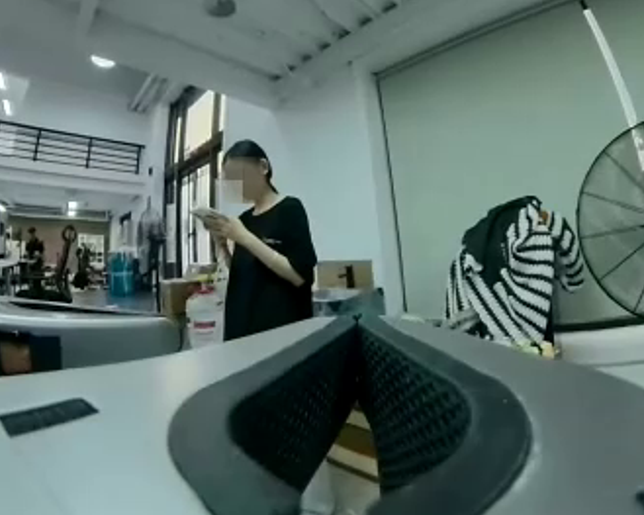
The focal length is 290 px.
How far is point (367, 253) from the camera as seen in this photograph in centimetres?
220.8

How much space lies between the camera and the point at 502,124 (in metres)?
1.57

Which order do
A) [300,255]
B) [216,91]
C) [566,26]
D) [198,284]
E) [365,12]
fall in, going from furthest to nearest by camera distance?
[198,284], [216,91], [365,12], [566,26], [300,255]

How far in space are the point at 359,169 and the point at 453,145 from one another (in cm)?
73.3

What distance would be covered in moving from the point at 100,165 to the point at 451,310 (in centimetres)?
681.8

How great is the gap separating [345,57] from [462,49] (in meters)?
0.97

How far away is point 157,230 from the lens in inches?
215.47

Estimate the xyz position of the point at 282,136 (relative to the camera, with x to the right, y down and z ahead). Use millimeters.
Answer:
(-415, -1194, 2792)

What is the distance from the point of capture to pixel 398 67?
6.667 feet

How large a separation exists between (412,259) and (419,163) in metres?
0.72

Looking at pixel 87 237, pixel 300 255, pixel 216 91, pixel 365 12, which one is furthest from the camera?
pixel 87 237

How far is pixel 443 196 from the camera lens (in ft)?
6.37

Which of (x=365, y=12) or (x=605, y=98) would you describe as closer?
(x=605, y=98)

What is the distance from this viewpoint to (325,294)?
219.2 centimetres

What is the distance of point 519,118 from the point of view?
1.49 meters

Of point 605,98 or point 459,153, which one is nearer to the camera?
point 605,98

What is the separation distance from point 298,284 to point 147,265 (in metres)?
5.46

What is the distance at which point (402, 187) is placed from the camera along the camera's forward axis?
2.17 meters

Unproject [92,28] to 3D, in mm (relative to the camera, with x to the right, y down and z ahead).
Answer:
(-1795, -1535, 1497)

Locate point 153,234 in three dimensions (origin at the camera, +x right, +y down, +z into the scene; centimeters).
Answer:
(-322.8, -31.9, 543.5)

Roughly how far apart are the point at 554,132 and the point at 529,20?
839 mm

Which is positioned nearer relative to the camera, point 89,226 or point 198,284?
point 198,284

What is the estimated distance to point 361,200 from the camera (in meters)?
2.20
